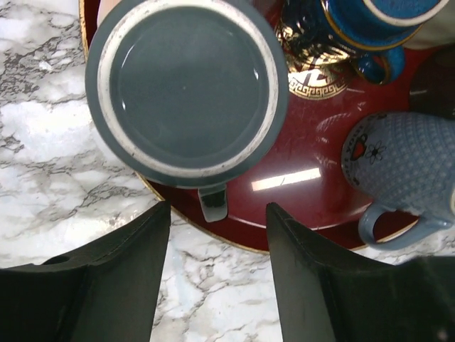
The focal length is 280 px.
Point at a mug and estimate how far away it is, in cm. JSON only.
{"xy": [399, 156], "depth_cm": 16.4}
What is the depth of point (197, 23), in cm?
10.4
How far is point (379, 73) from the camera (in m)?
0.18
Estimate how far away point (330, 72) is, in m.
0.20
